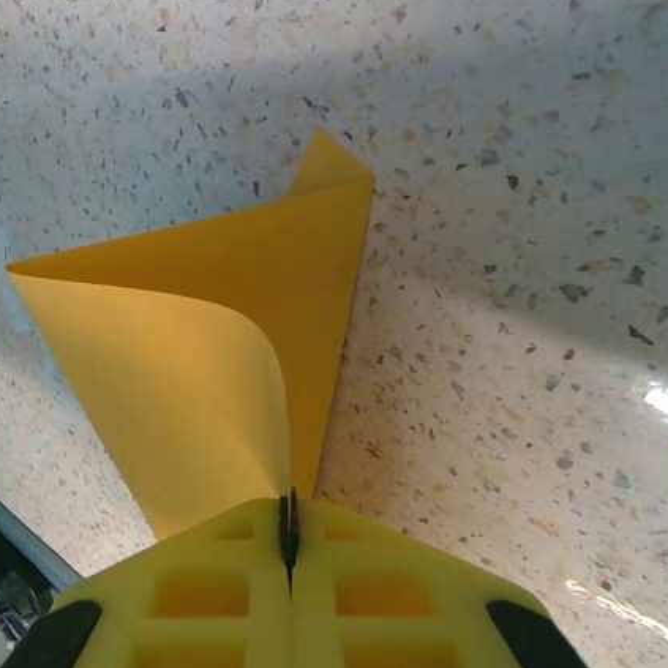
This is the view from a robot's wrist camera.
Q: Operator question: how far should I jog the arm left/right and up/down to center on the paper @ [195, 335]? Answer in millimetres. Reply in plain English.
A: To center the paper on the tool axis, the gripper moves 18 mm left and 15 mm up.
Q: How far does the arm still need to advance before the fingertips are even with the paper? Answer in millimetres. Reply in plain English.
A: In the pointing direction, the distance still to close between the jaws and the paper is 33 mm.
